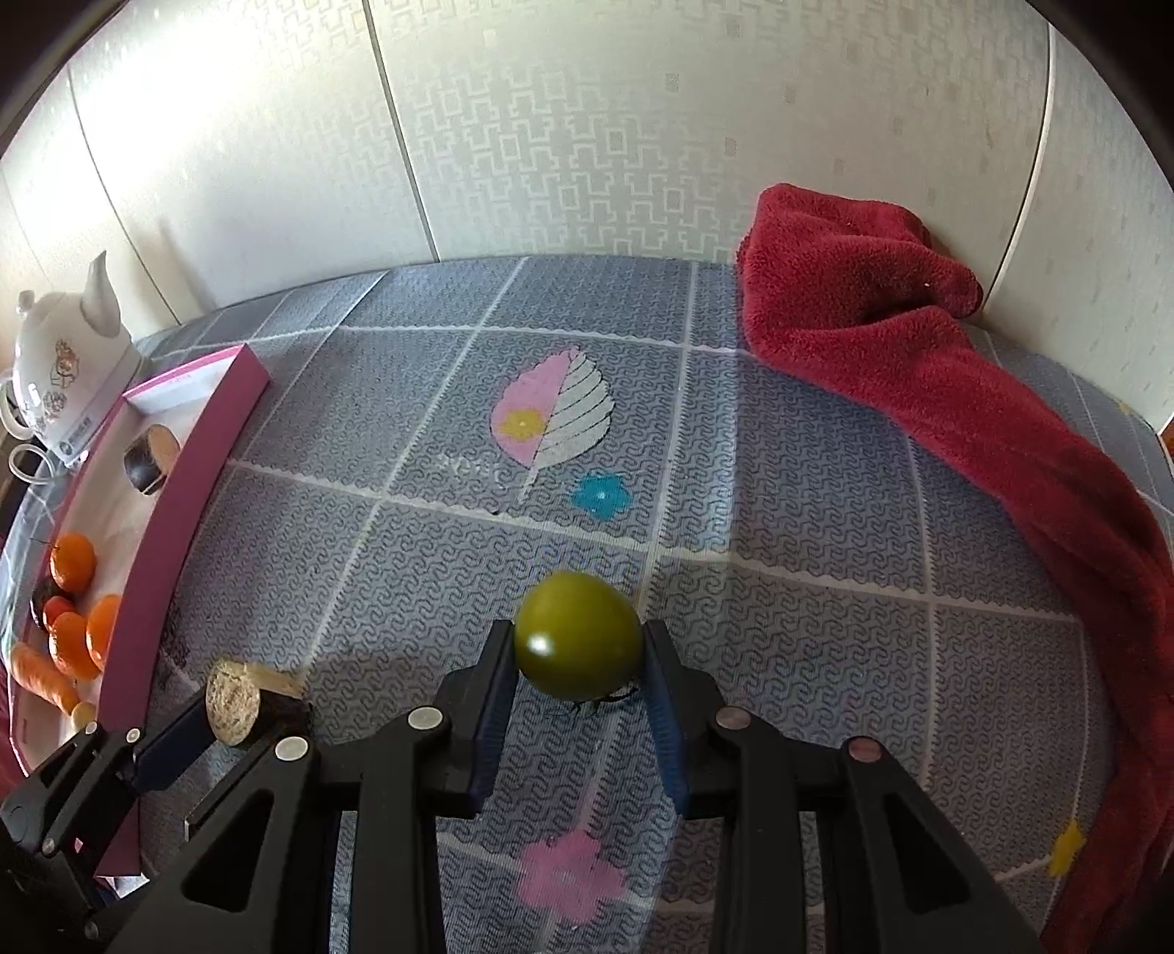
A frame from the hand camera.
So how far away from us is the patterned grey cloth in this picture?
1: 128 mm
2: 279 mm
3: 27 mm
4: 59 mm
1
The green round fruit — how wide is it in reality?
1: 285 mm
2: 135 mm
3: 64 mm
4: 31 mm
4
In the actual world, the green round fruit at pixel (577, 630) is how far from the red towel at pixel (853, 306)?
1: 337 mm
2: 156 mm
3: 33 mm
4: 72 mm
2
